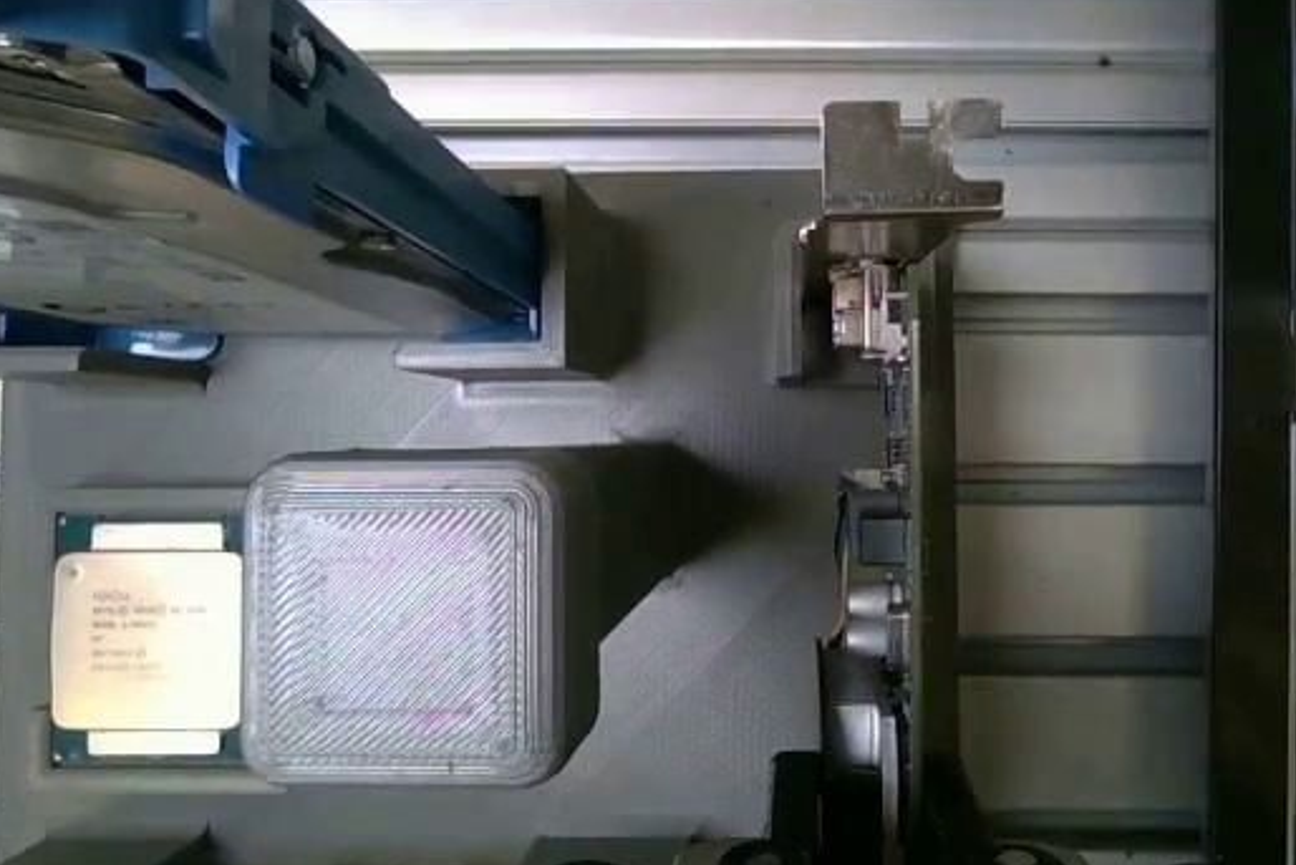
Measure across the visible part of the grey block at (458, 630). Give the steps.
Physical size ≈ 2.8 cm
Edge pixels: (458, 452), (458, 783)
Apparent size = 783 - 452 = 331 px
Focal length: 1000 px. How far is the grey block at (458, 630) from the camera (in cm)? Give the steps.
Distance = focal length · physical size / apparent size = 1000 · 2.8 / 331 = 8.5 cm
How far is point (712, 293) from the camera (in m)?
0.23
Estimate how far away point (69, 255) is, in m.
0.14
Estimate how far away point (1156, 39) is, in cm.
23.3
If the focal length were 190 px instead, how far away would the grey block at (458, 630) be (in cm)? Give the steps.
Distance = focal length · physical size / apparent size = 190 · 2.8 / 331 = 1.6 cm
